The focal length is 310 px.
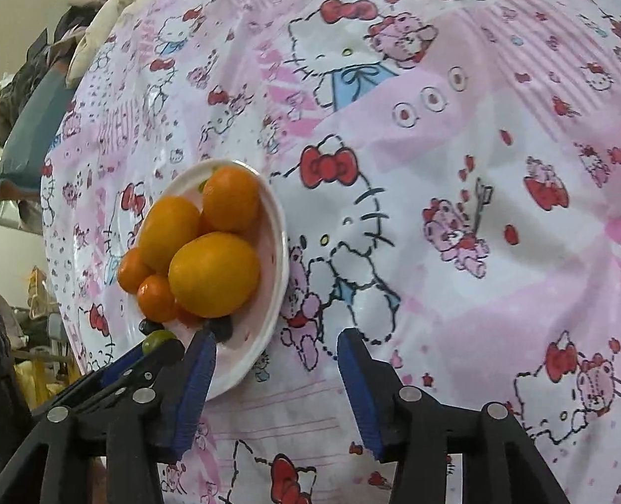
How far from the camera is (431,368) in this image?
0.440ft

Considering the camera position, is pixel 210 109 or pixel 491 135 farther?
pixel 210 109

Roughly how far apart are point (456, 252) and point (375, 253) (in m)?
0.045

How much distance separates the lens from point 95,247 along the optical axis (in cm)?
34.3

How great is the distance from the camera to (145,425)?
0.203 feet

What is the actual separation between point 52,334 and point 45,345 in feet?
1.040

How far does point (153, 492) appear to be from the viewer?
0.135 feet

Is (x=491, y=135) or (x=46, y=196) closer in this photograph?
(x=491, y=135)

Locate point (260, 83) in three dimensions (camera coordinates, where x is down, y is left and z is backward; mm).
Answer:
(-153, 42, -246)

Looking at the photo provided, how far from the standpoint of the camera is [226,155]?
25.6cm

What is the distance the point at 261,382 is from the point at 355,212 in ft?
0.406

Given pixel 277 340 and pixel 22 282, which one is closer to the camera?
pixel 277 340

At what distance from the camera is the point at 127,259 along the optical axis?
0.244 meters

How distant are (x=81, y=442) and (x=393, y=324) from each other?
0.147m

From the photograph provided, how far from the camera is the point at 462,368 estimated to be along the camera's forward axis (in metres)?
0.125

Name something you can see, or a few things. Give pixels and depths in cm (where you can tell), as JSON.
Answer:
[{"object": "plate", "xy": [252, 336]}, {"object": "cloth", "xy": [487, 178], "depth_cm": 13.7}]

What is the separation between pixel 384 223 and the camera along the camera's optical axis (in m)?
0.164

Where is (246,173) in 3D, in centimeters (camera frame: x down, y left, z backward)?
(-5.2, 4.1, -19.3)
